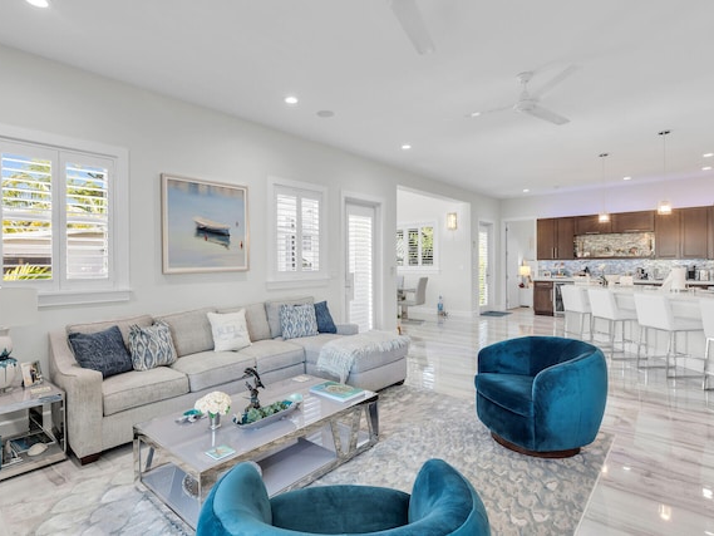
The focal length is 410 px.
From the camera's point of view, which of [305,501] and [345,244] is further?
[345,244]

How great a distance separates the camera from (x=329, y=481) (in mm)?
2530

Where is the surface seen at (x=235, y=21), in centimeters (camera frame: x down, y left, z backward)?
(-167, 83, -274)

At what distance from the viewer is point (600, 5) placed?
263 cm

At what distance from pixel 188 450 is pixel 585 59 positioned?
3957 mm

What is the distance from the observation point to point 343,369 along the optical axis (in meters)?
3.77

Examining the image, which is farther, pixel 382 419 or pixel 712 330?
pixel 712 330

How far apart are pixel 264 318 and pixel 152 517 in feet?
8.34

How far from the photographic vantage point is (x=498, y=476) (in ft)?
8.65

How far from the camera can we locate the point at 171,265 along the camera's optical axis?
3.94 metres

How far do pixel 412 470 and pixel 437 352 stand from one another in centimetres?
349

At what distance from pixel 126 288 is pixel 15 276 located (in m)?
0.80

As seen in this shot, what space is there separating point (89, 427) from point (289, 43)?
120 inches

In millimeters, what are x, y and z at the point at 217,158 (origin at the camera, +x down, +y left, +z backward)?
(-1188, 1520, -4381)

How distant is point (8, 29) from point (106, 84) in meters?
0.79

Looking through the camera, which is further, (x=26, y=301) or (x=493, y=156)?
(x=493, y=156)

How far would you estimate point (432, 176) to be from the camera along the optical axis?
7.78 metres

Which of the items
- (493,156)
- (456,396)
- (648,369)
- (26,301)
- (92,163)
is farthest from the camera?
(493,156)

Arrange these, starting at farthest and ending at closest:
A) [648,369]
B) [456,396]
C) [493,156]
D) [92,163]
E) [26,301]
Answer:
1. [493,156]
2. [648,369]
3. [456,396]
4. [92,163]
5. [26,301]

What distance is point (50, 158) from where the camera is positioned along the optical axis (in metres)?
3.19

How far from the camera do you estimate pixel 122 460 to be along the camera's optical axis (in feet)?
9.13

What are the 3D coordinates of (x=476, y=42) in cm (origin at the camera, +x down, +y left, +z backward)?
(-166, -87, -304)

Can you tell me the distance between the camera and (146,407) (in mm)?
2958
